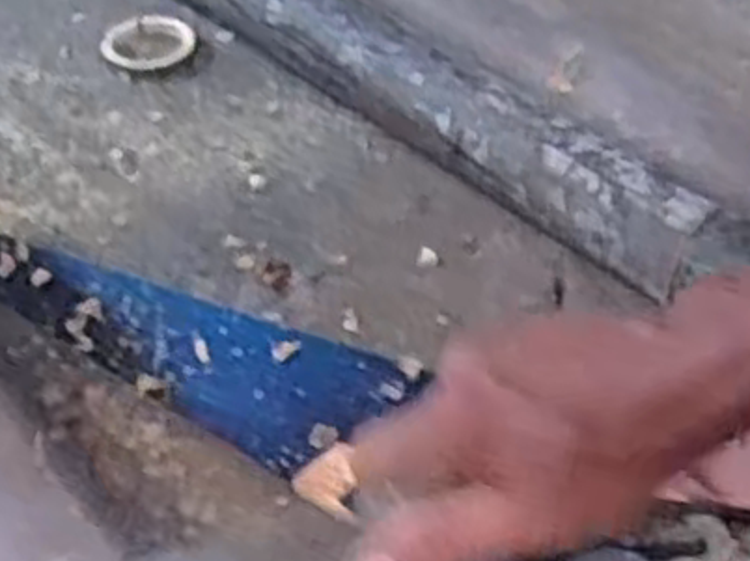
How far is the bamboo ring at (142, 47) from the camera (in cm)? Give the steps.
Endpoints: (98, 47), (198, 40)
Physical span: about 7.7 cm
Apparent span = sqrt((198 - 98)^2 + (47 - 40)^2) = 100 px
Focal length: about 1230 px
Depth = focal length * physical span / apparent span = 1230 * 7.7 / 100 = 94.7 cm
